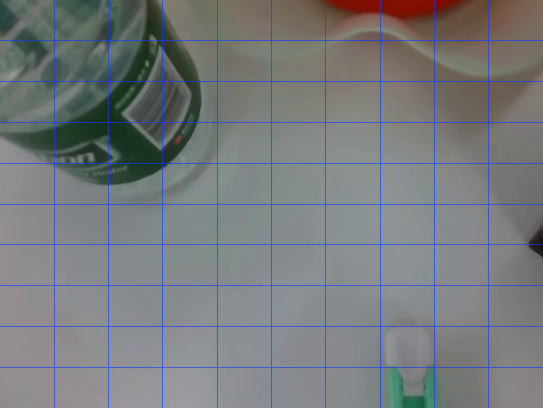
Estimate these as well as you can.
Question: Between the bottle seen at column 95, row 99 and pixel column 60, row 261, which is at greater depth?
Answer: Pixel column 60, row 261

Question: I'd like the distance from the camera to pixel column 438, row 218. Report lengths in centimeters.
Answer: 19.9 cm

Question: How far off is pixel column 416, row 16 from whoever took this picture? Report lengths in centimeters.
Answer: 20.6 cm

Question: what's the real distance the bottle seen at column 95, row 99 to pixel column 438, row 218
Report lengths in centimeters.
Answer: 12.3 cm

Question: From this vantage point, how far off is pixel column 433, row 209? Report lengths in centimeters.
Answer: 20.0 cm

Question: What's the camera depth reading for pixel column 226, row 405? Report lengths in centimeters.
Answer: 19.4 cm

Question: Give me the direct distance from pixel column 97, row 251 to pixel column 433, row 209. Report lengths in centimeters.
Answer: 12.3 cm

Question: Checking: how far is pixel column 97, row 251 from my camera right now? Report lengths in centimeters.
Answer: 21.1 cm

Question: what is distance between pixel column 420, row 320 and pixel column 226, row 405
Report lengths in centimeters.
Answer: 7.3 cm

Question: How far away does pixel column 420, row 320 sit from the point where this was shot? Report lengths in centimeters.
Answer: 19.3 cm

